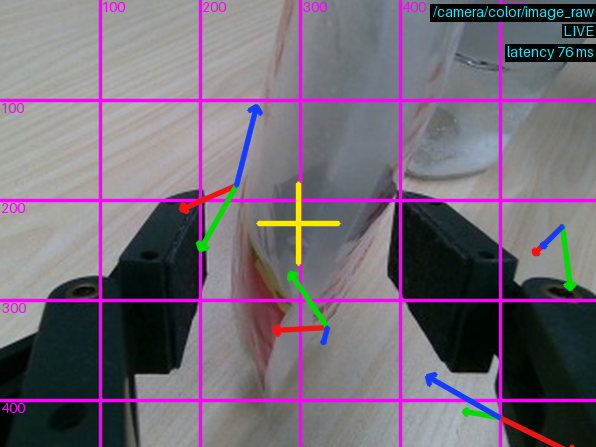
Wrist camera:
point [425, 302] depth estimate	3.6 in
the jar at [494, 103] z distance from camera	7.4 in
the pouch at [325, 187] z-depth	3.5 in
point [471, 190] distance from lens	8.7 in
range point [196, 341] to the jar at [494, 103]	6.5 in
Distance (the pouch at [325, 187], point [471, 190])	6.2 in
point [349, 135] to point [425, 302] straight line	1.6 in
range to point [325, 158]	3.4 in
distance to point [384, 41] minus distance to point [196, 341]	-2.9 in
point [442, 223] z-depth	3.5 in
